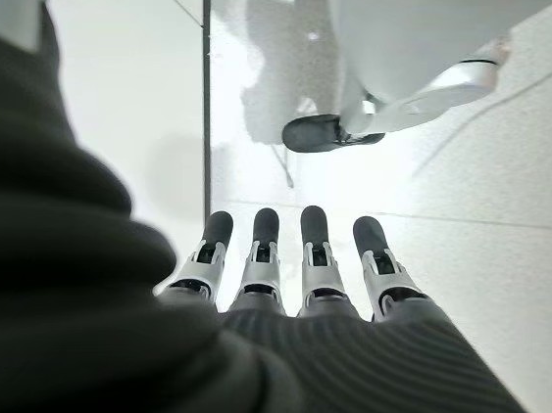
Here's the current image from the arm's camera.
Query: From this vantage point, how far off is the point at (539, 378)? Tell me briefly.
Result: Its depth is about 57.2 cm.
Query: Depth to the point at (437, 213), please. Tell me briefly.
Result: Roughly 55.2 cm.
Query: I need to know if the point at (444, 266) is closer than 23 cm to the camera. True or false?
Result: false
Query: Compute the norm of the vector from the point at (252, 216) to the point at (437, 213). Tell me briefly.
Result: Roughly 34.5 cm in a straight line.
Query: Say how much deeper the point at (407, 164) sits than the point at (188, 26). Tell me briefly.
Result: My estimate is 12.9 cm.
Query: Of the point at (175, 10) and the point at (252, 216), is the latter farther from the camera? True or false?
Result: true
